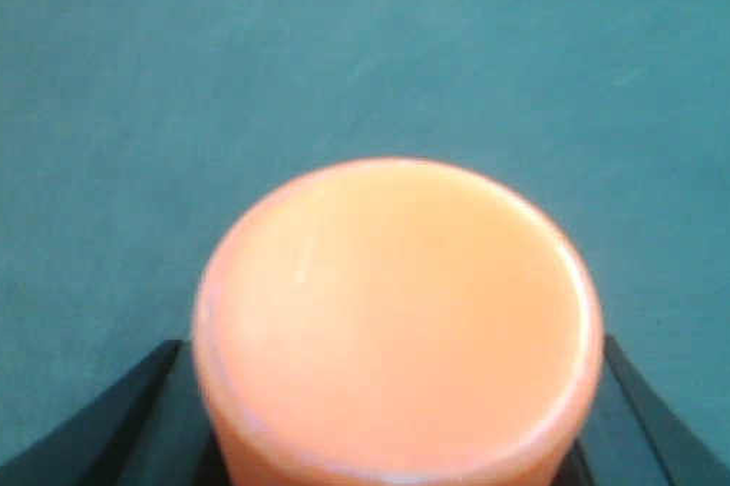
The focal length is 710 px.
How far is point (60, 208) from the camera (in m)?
0.334
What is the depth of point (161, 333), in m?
0.289
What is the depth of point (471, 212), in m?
0.091
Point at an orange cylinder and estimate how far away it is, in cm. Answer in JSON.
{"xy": [397, 334], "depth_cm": 7.9}
